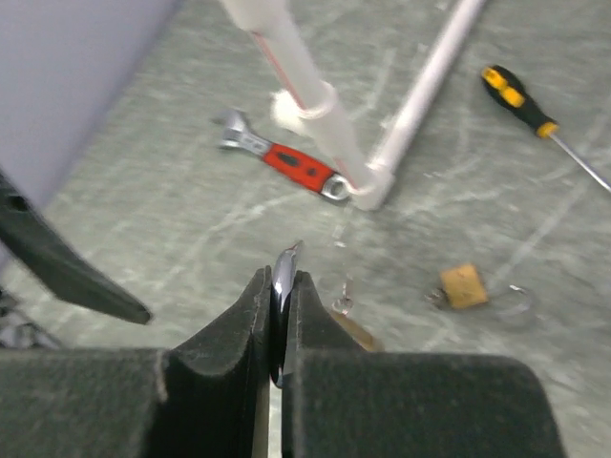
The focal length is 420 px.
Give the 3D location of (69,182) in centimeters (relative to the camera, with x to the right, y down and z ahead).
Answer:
(-39.6, -7.7, 68.4)

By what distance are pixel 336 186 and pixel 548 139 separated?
0.226 metres

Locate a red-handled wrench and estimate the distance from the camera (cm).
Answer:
[285,159], 51.6 cm

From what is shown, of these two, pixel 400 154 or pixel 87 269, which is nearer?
pixel 87 269

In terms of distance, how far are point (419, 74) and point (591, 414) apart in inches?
15.58

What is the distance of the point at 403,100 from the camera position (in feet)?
1.668

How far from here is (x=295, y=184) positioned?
51.4 cm

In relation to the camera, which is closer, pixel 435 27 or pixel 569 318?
pixel 569 318

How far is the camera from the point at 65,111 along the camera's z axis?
684mm

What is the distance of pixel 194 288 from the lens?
505mm

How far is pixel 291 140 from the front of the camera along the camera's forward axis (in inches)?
21.47

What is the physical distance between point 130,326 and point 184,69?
1.421 feet

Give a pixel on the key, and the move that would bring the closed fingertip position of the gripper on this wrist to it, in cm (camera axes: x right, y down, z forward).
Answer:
[345,296], offset (4.9, 5.2, 28.4)

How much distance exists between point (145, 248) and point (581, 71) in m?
0.562

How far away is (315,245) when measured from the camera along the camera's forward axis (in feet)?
1.540

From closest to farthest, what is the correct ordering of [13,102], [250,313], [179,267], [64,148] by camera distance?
[250,313] → [179,267] → [13,102] → [64,148]

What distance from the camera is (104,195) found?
637 mm

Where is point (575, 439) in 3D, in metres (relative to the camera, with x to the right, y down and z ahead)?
(0.207, 0.162, 0.318)

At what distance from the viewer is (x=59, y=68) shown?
659mm
